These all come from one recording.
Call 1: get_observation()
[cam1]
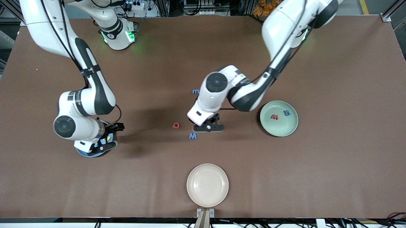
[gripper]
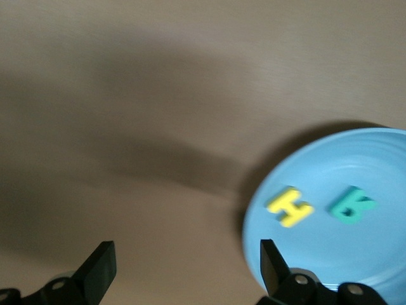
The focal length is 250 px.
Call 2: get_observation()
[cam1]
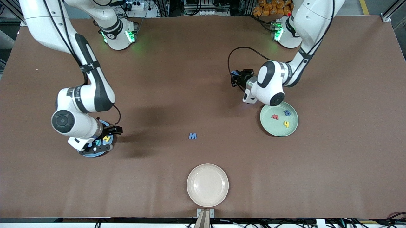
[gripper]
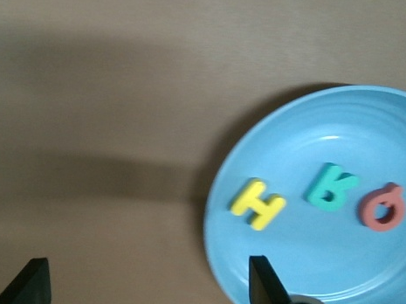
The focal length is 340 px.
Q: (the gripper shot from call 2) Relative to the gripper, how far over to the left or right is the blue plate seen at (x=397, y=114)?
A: Looks like 6.7 inches to the right.
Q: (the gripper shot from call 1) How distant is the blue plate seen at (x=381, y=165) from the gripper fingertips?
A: The gap is 7.2 inches.
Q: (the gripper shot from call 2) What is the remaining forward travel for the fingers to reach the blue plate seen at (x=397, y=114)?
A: Around 3.0 inches to go.
